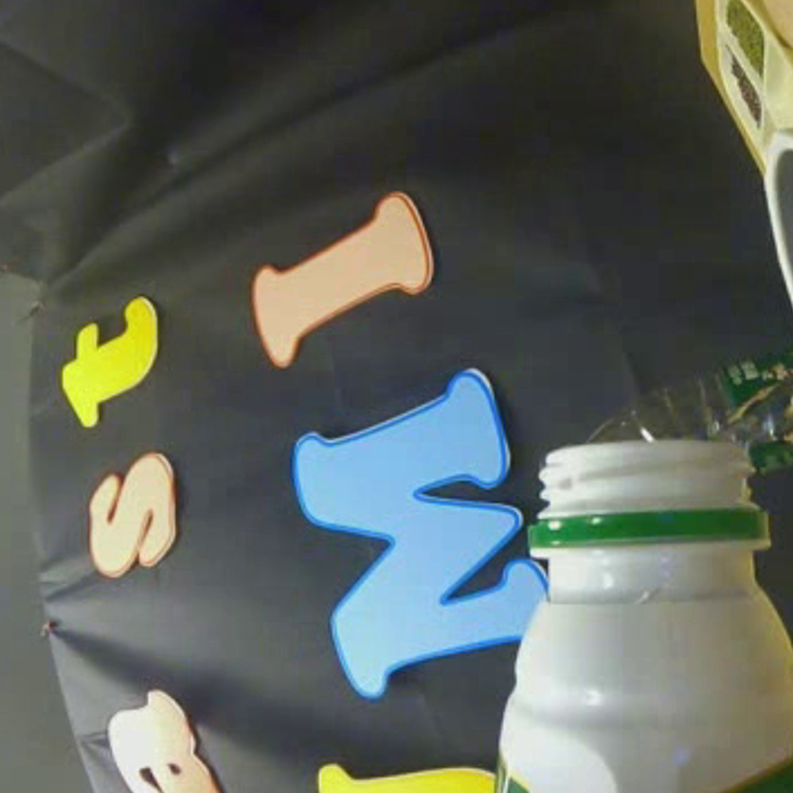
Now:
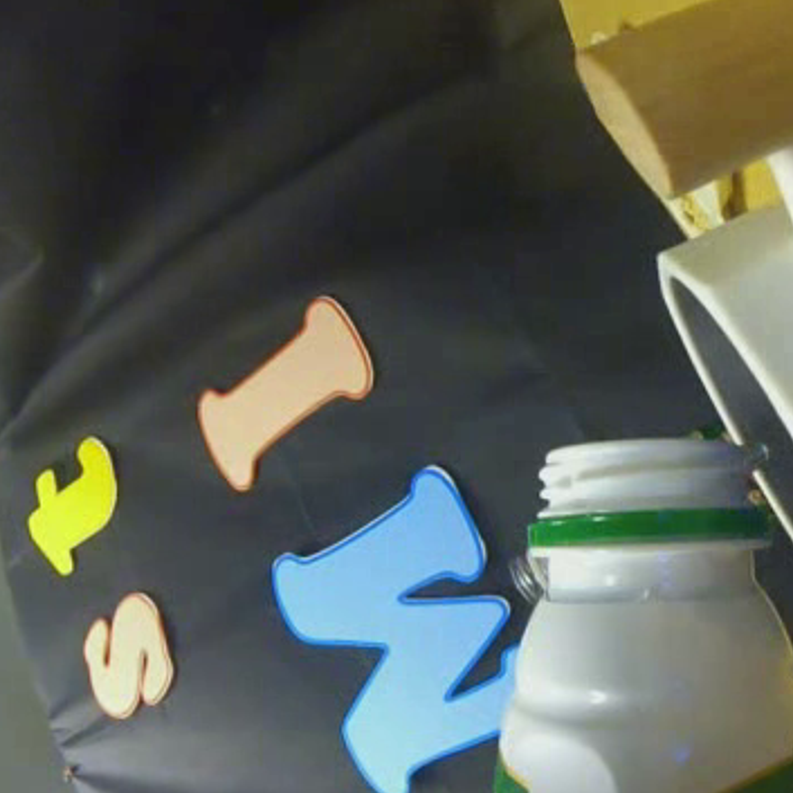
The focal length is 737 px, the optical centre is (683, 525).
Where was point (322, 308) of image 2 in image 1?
[394, 203]
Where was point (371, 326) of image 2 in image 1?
[439, 227]
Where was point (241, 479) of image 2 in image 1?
[282, 355]
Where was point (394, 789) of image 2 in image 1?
[370, 686]
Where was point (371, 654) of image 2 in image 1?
[376, 545]
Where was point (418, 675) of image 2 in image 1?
[419, 573]
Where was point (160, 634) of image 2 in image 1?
[170, 497]
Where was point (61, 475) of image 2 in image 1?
[104, 330]
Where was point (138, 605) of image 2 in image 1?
[153, 466]
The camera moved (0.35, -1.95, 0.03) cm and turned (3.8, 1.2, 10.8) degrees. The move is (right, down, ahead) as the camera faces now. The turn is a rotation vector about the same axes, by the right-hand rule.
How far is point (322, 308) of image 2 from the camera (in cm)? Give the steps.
Match in image 1: (394, 203)
Lens distortion: too large to triangulate
Depth ≈ 84.5 cm
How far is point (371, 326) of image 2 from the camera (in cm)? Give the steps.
Match in image 1: (439, 227)
Lens distortion: too large to triangulate
Depth ≈ 83.5 cm
